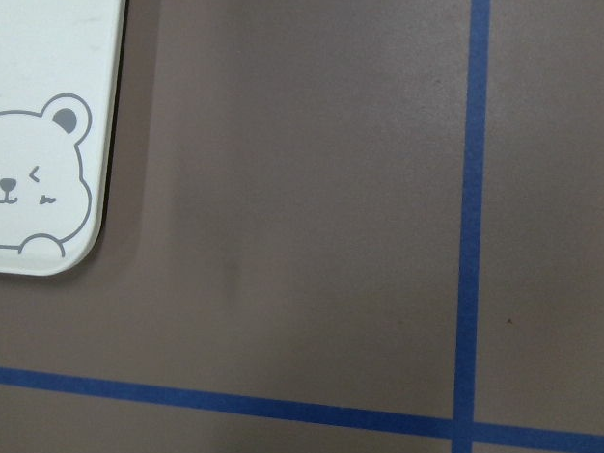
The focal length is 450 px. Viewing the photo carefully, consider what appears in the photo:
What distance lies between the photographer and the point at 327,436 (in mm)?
237

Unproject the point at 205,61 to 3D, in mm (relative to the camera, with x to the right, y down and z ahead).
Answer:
(-58, -100, 270)

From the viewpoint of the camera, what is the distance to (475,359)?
22.9 cm

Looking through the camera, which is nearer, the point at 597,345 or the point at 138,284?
the point at 597,345

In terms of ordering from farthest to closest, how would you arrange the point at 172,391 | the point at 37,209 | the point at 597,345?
the point at 37,209
the point at 172,391
the point at 597,345

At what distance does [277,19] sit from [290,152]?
0.268 ft

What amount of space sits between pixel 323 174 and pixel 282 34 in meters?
0.09

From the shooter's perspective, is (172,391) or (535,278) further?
(172,391)

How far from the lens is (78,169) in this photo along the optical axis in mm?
273

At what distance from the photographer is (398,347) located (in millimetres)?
236

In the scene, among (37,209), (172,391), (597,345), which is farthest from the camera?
(37,209)

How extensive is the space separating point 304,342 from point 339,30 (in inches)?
7.05

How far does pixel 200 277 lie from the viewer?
0.844 feet

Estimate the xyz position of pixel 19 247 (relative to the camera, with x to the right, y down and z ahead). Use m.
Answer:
(-0.173, 0.013, 0.275)

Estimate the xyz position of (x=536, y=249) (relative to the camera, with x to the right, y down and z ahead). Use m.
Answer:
(0.121, 0.012, 0.229)

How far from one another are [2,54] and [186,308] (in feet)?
0.69

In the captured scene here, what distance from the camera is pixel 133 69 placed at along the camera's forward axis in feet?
0.91

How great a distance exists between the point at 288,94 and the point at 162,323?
151 mm

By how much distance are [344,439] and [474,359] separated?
3.13 inches

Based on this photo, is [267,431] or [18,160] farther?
[18,160]

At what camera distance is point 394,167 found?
0.805 feet

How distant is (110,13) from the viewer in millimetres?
281

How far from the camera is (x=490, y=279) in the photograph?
23.1 cm
